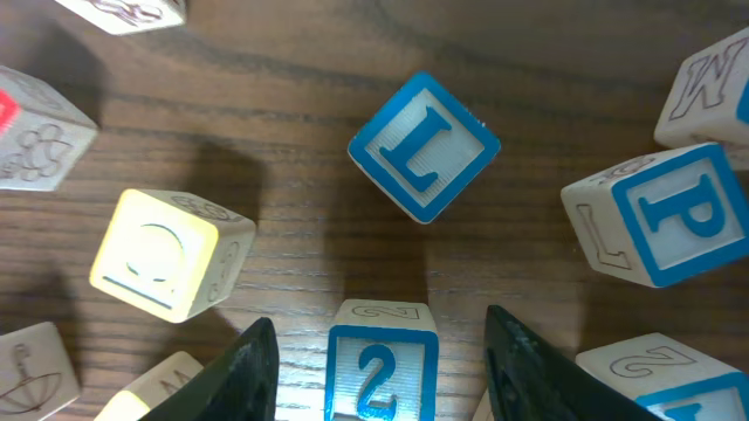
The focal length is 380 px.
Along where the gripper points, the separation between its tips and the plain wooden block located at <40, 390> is 1.4 cm.
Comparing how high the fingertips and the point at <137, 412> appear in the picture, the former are higher.
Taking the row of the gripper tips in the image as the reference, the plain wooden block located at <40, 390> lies below it.
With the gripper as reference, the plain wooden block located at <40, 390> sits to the left.
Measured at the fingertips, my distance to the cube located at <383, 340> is 0.5 cm.
